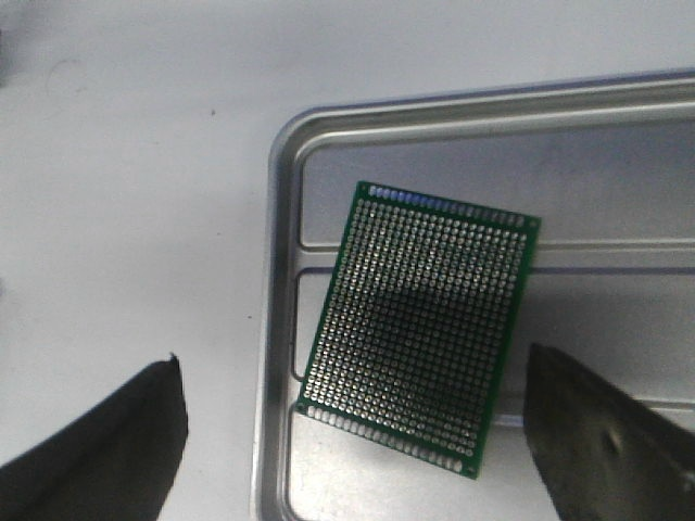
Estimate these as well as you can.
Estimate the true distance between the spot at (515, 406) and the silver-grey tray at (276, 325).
80 mm
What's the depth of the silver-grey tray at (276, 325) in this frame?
183 mm
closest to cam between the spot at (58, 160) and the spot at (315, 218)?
The spot at (315, 218)
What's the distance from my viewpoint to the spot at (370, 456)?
169 mm
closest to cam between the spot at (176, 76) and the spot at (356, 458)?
The spot at (356, 458)
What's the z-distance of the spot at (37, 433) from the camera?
210 mm
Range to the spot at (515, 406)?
160 mm
